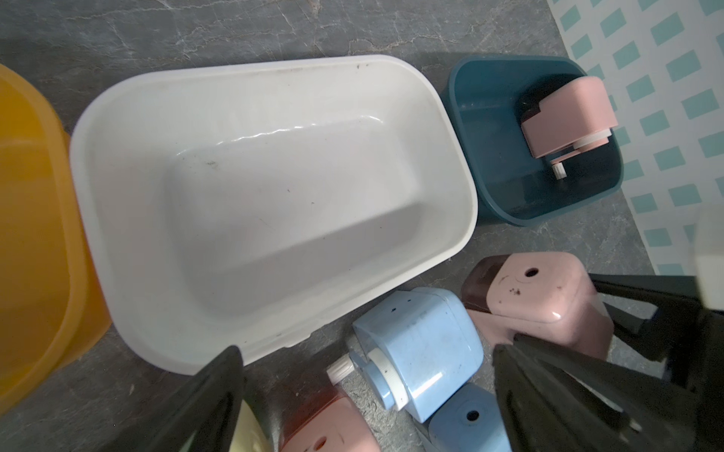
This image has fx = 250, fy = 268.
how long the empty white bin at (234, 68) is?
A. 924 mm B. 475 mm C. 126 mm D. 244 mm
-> D
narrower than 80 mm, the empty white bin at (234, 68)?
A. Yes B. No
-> B
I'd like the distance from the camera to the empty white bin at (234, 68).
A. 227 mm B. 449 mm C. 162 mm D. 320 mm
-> C
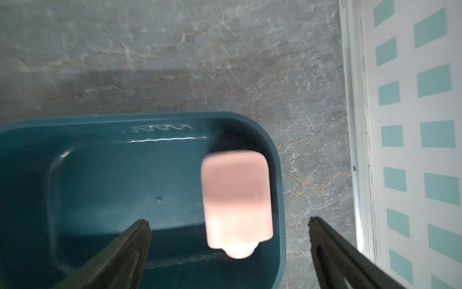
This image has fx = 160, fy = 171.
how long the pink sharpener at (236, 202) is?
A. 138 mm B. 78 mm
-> B
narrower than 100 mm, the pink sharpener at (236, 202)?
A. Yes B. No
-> A
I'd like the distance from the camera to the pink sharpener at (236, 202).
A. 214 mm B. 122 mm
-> B
